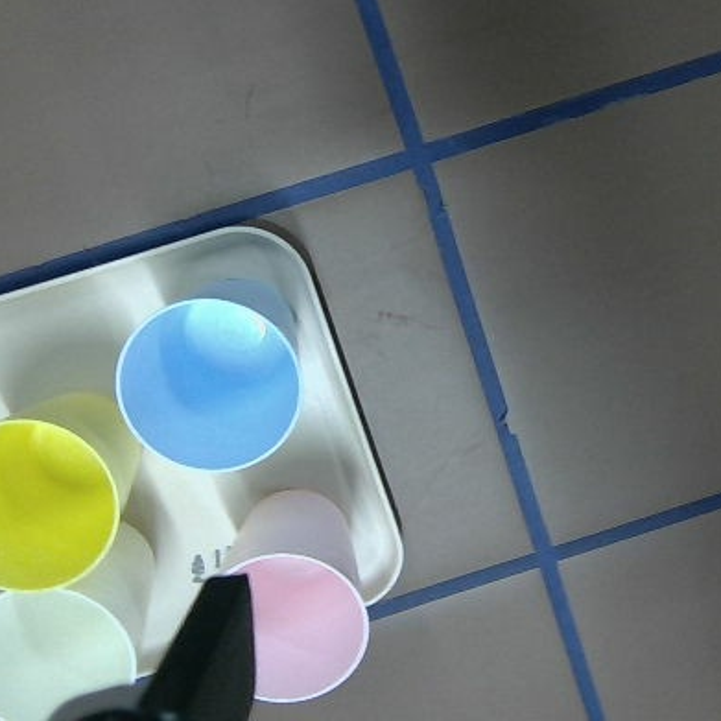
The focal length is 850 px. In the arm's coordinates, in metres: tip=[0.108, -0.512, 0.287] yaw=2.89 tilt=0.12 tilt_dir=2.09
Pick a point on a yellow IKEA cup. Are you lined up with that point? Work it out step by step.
Yellow IKEA cup: at (34, 489)
Spot straight below the gripper: (421, 282)
Error right in the image: about -0.194 m
Error up in the image: about -0.089 m
Image right, in the arm's axes = (cos(yaw), sin(yaw)) = (cos(2.89), sin(2.89)) = (-0.969, 0.249)
Image up, in the arm's axes = (-sin(yaw), cos(yaw)) = (-0.249, -0.969)
Move = error right * image right + error up * image up = -0.194 * (-0.969, 0.249) + (-0.089) * (-0.249, -0.969) = (0.210, 0.038) m
Goal = tip + move = (0.108, -0.512) + (0.210, 0.038) = (0.318, -0.474) m
Length of the move = sqrt(0.210^2 + 0.038^2) = 0.213 m
Lined up (within 0.02 m)? 0.213 >= 0.02, so no
